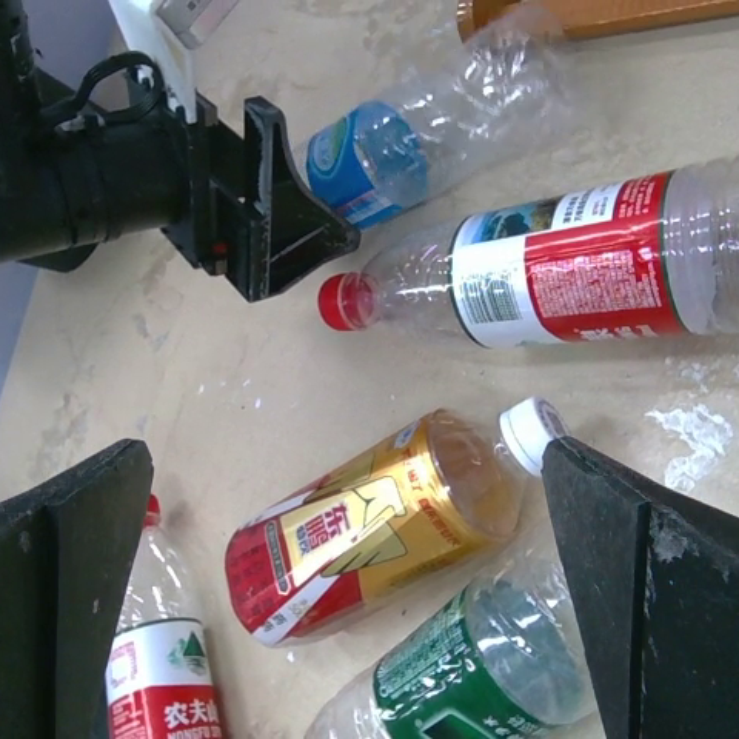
Q1. From the camera's view, would pushing the red cap near (347, 296) on its right side make it slide toward the red-and-white label near (559, 276)?
A1. no

Q2. In pixel coordinates where y counts downward from the top row, which of the red cap near (347, 296) or the green label near (442, 701) has the larger y value?
A2. the green label

Q3. If the picture were flipped upside down, would the red cap near (347, 296) be above the green label near (442, 701)?
A3. no

Q4. In a mirrored copy of this image, which would be further left, the red cap near (347, 296) or the red-and-white label near (559, 276)?
A4. the red-and-white label

